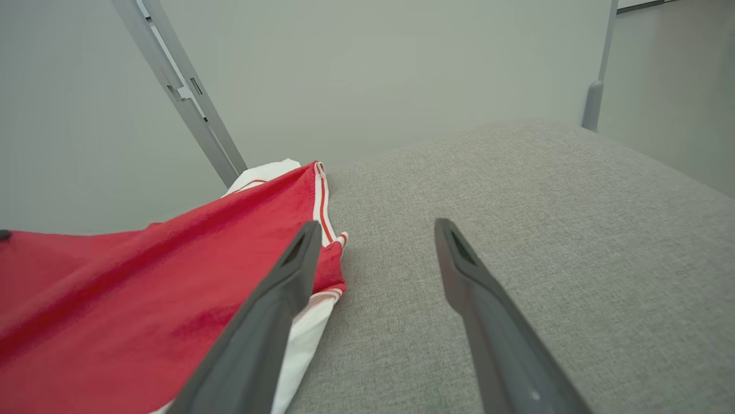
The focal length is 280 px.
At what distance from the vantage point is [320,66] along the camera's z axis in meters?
0.619

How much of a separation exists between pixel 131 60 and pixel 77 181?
35.1cm

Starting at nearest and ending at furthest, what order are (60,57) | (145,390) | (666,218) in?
(145,390) < (666,218) < (60,57)

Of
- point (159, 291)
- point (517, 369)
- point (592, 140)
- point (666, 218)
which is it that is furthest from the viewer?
point (592, 140)

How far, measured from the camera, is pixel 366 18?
1.907 ft

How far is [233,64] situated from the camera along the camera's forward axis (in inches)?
23.32

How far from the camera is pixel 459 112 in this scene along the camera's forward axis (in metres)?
0.723

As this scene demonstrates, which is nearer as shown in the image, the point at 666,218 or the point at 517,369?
the point at 517,369

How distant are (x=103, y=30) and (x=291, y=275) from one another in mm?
758

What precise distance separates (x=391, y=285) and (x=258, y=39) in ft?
1.953

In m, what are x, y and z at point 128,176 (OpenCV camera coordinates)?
(-0.591, -0.075, 0.685)

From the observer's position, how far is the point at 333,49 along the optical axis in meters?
0.604

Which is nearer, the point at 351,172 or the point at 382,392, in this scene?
the point at 382,392

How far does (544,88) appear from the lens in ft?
2.367

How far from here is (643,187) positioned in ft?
0.753

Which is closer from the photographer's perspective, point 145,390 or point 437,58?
point 145,390

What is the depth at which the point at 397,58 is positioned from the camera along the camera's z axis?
0.633m

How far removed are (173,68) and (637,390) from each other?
2.609 feet

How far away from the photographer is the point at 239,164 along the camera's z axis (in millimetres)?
714

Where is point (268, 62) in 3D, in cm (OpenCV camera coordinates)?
(-21.0, -30.7, 60.0)

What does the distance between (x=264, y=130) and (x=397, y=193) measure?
1.638ft

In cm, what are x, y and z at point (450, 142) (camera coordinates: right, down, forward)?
(11.5, -8.8, 39.0)

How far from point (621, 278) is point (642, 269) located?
0.017m
